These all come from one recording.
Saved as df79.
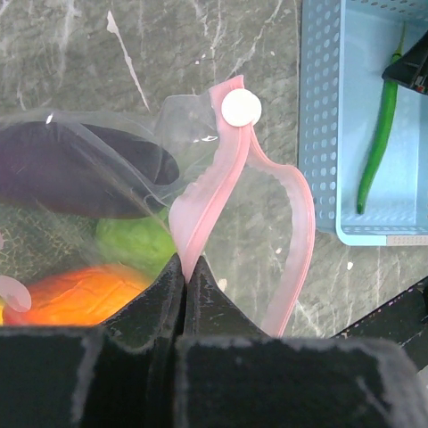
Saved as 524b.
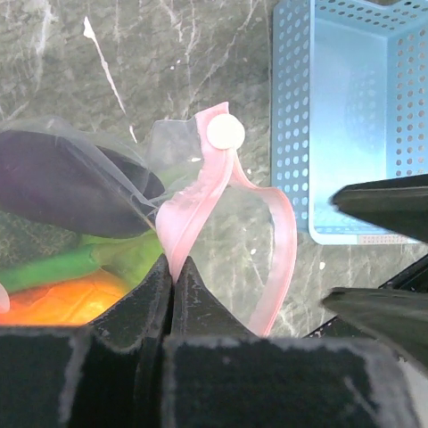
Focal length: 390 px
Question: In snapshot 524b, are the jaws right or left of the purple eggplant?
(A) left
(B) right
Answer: B

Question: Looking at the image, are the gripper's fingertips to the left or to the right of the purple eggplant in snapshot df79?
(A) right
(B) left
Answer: A

